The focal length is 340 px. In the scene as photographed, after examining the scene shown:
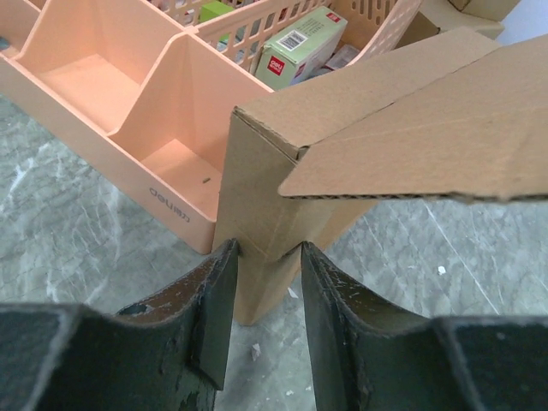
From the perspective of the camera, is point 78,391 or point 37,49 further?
point 37,49

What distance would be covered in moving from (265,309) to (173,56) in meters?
0.15

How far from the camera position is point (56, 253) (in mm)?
189

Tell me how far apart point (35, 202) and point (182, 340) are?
186 mm

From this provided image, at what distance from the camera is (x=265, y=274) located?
150mm

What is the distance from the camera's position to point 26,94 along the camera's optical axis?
212 mm

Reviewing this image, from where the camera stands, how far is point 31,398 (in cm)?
3.1

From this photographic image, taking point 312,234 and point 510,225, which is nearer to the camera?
point 312,234

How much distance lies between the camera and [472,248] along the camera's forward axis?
0.977 ft

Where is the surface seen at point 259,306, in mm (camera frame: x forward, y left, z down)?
(175, 7, 51)

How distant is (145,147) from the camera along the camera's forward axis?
0.756ft

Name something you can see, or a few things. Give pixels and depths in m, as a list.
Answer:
- green carton [304, 38]: 0.284 m

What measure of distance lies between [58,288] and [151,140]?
0.358 feet

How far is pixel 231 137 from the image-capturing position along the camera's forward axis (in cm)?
11.9

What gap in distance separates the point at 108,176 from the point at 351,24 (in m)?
0.32

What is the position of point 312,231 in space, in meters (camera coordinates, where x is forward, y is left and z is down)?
(0.154, -0.018, 0.011)

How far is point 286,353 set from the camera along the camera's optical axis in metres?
0.20

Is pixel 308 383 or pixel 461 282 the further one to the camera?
pixel 461 282
